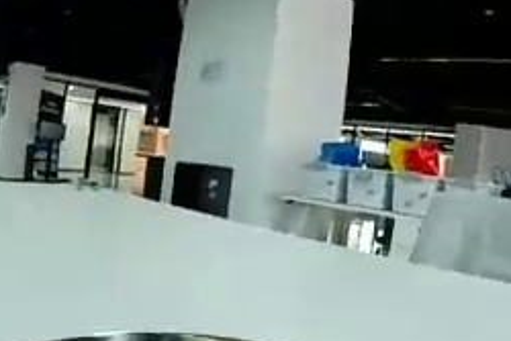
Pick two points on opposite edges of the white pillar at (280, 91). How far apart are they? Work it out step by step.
Real size ≈ 139.6 cm
Edge pixels: (175, 76), (343, 100)
Size in pixels = sqrt((343 - 175)^2 + (100 - 76)^2) = 170 px
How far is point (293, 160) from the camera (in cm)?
310.6
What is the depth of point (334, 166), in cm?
261.6
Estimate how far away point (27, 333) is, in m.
0.36
